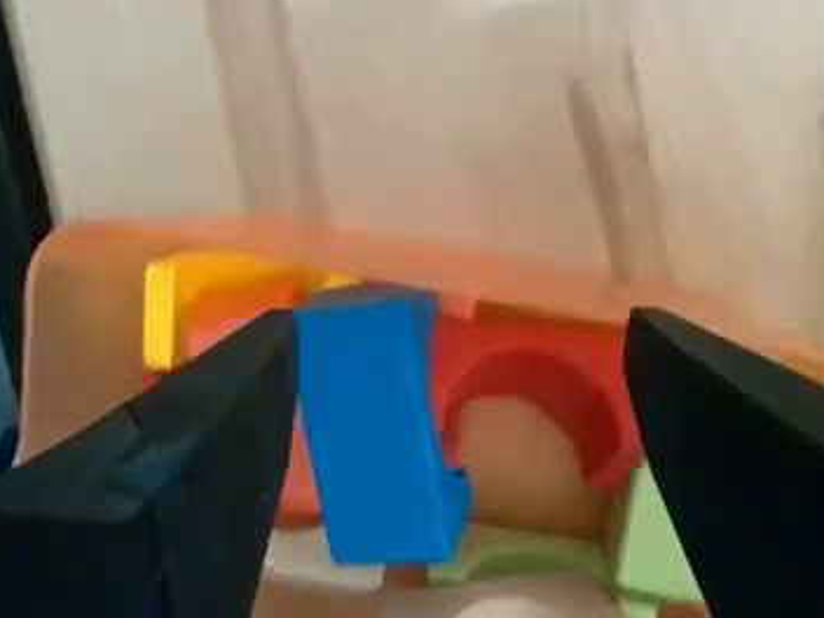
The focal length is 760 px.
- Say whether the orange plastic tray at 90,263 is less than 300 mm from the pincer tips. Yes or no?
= yes
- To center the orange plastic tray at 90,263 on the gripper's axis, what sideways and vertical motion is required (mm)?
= left 87 / down 22
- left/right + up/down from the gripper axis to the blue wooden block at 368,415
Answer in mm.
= left 18 / down 48
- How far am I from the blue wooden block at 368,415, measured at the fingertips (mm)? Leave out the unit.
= 71
